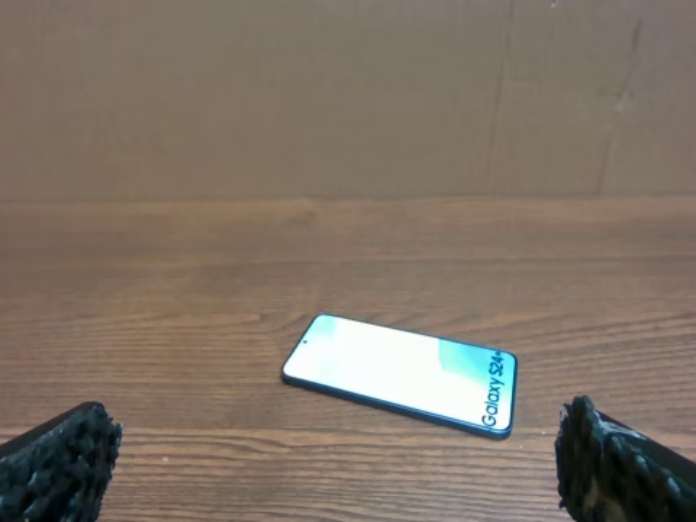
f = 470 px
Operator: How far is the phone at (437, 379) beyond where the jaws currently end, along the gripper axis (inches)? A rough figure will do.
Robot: 7 inches
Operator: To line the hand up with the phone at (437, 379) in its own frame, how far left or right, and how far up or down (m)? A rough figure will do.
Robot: 0.06 meters to the right / 0.14 meters down
